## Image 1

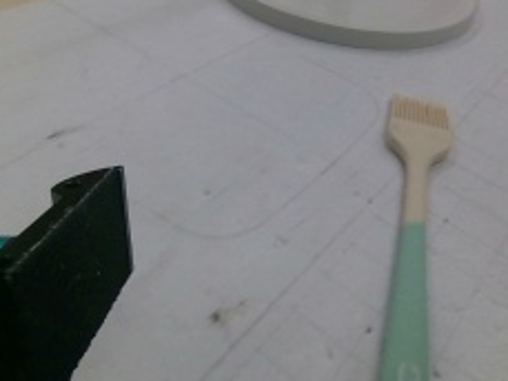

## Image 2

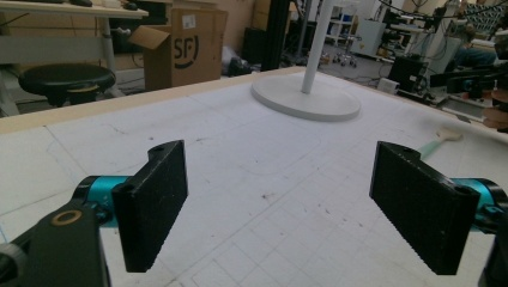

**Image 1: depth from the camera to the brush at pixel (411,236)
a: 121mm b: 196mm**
b

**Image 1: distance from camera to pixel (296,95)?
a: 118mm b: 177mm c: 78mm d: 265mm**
d

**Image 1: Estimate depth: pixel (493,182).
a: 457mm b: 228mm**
b

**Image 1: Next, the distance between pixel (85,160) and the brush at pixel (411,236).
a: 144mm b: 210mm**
a

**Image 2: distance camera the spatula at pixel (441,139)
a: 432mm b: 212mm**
a

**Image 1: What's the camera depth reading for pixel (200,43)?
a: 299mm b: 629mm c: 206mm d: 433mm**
a

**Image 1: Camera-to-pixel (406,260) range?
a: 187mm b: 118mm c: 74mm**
a

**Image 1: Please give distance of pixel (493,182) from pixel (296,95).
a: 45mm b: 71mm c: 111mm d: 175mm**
c

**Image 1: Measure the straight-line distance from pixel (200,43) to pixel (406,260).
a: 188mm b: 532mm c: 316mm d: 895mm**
a

